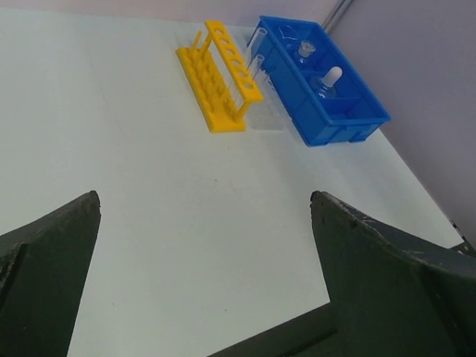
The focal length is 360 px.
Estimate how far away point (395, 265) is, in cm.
7.9
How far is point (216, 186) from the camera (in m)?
0.622
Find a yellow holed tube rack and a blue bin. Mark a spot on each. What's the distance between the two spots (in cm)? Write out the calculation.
Yellow holed tube rack: pixel (224, 116), depth: about 71.4 cm
Blue bin: pixel (356, 125), depth: about 76.9 cm
Gap in the image plane: about 28.3 cm
Depth gap = 76.9 - 71.4 = 5.5 cm
Distance = sqrt(gap in the image plane^2 + depth gap^2) = sqrt(28.3^2 + 5.5^2) = 28.8 cm
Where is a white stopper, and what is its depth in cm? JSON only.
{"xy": [335, 72], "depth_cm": 80.0}
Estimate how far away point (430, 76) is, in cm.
86.8
